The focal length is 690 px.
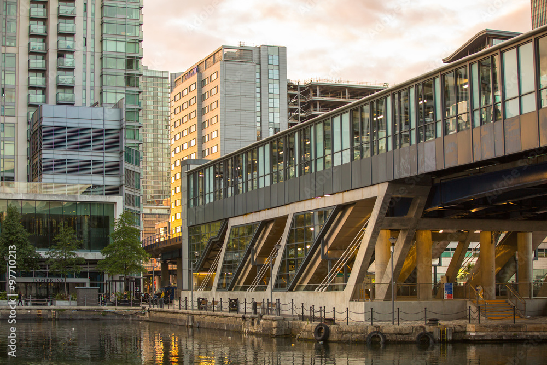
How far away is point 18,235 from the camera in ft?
213

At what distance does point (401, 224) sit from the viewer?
3684cm

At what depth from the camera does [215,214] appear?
5788cm

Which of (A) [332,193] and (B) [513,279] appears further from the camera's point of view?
(B) [513,279]

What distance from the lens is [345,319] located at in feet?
119

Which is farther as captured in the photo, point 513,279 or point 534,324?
point 513,279

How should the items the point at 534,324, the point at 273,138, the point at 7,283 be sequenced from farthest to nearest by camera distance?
the point at 7,283, the point at 273,138, the point at 534,324

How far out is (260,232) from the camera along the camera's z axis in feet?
167

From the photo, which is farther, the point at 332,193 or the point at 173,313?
the point at 173,313

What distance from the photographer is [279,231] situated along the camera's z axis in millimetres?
49938

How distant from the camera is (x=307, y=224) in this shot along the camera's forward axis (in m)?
43.7

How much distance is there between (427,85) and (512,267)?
15.8 metres

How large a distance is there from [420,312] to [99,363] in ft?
55.5

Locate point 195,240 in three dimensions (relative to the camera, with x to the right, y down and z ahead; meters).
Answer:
(-7.08, 5.27, 62.88)

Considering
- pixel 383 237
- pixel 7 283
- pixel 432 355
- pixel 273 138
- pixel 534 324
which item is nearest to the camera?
pixel 432 355

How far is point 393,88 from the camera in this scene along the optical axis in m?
36.8

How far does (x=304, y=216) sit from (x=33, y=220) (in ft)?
128

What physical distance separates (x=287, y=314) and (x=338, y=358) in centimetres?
1619

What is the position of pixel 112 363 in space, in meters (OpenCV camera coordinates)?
(-6.06, 6.79, 26.02)

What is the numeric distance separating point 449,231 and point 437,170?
378 inches

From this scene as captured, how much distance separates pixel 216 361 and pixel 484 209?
18747 mm

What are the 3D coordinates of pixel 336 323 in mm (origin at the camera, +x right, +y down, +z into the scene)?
(3062, 6840, 33531)

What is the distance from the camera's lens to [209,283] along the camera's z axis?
2343 inches
